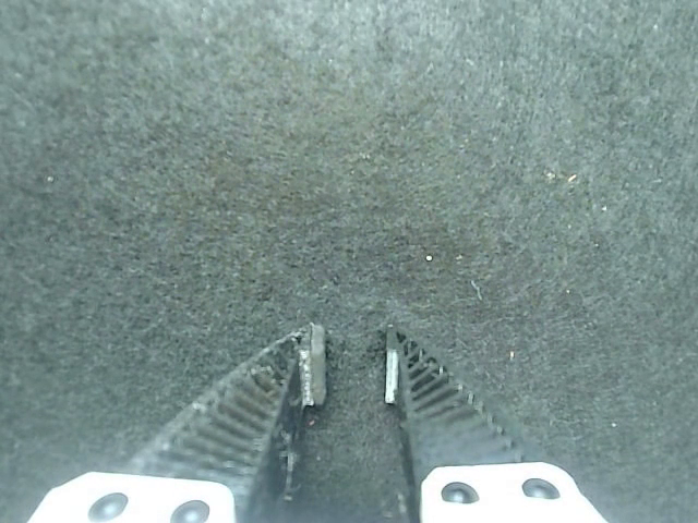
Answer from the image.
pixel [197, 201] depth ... 4.7 inches
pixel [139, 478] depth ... 3.1 inches
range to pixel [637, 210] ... 5.0 inches
